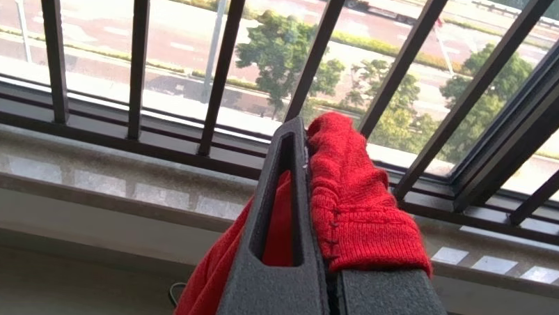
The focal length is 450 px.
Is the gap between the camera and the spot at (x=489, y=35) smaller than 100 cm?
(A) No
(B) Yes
(B) Yes
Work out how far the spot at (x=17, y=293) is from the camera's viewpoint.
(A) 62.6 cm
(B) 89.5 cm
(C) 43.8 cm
(B) 89.5 cm
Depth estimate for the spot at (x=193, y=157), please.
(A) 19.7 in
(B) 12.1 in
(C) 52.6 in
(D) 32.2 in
(D) 32.2 in
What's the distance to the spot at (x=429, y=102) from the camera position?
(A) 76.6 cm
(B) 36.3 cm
(A) 76.6 cm
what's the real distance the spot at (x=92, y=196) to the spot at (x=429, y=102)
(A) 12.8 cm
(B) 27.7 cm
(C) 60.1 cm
(C) 60.1 cm
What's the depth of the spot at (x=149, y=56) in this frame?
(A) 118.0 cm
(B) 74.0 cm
(B) 74.0 cm
